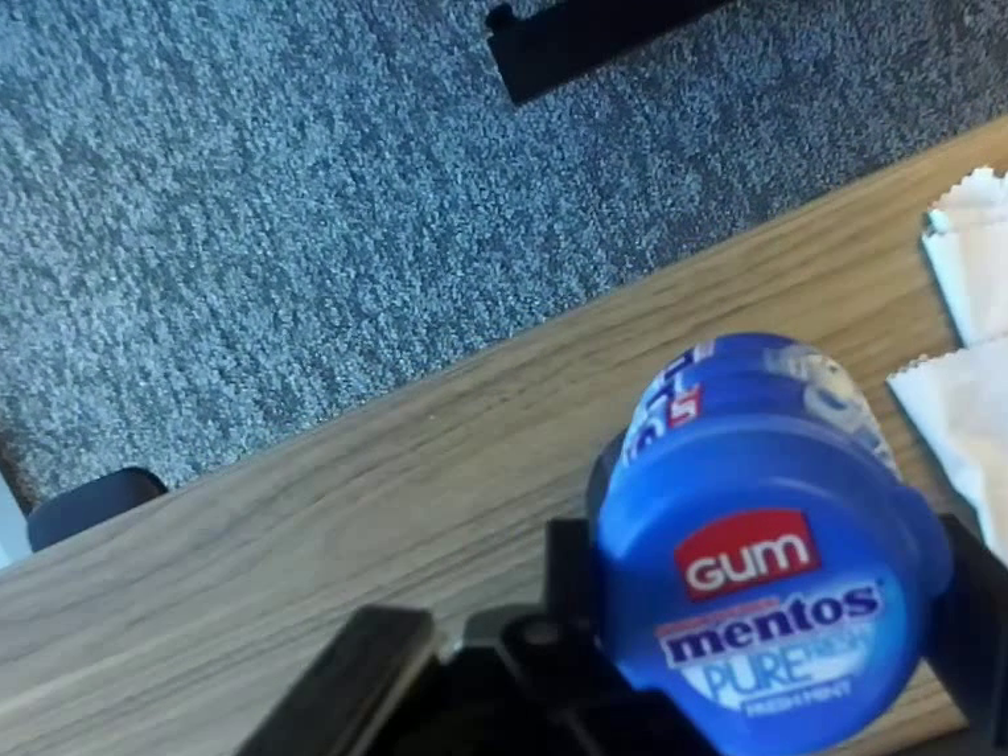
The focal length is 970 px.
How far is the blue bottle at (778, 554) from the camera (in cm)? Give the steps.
Actual span ≈ 5.1 cm
Edge pixels: (608, 487), (928, 614)
Span in pixels = √((928 - 608)² + (614 - 487)²) = 344 px
Distance from the camera = focal length × actual span / span in pixels = 970 × 5.1 / 344 = 14.4 cm
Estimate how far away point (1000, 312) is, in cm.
31.7
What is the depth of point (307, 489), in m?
0.372
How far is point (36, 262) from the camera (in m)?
1.158
